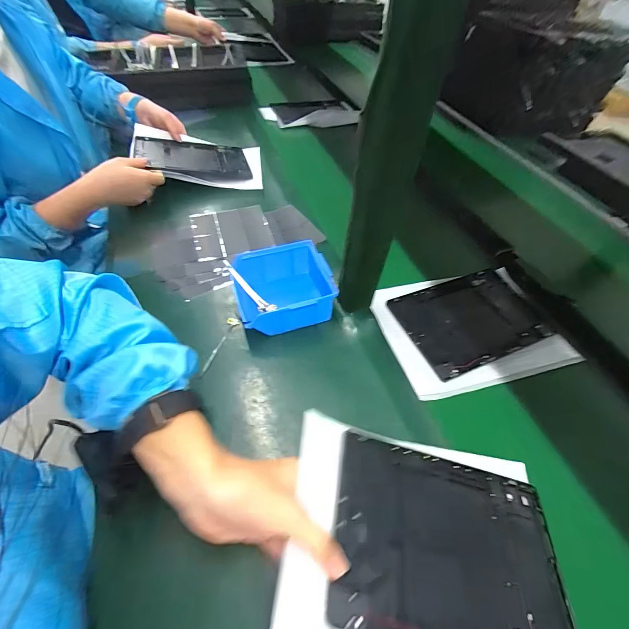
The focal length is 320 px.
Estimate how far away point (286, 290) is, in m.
0.46
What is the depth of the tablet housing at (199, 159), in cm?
72.6
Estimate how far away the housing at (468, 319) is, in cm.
52.9
